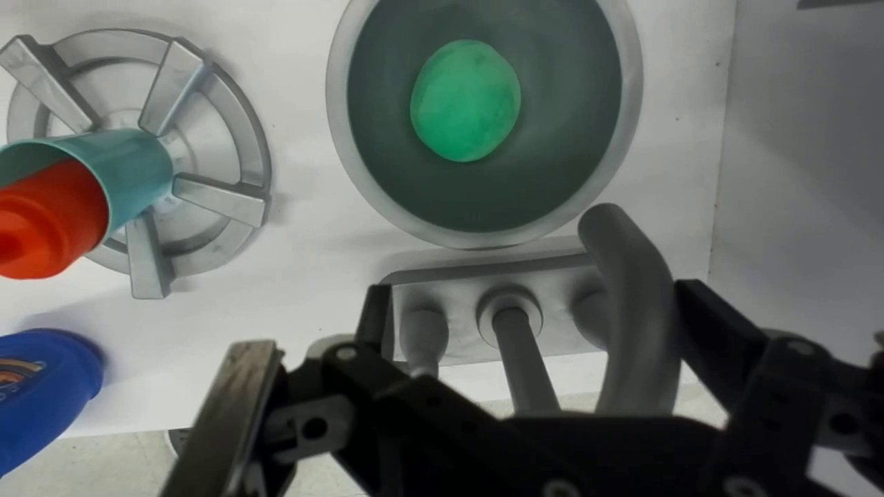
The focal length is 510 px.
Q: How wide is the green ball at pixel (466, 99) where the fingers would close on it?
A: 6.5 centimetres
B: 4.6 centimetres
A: A
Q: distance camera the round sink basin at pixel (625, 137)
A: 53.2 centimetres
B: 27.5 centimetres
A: B
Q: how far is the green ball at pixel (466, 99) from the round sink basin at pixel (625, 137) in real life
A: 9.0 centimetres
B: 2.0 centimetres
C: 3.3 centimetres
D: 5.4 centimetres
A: A
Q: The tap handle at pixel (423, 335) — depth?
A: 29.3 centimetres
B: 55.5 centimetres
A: A
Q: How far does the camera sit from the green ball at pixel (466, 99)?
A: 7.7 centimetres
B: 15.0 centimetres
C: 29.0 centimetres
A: C
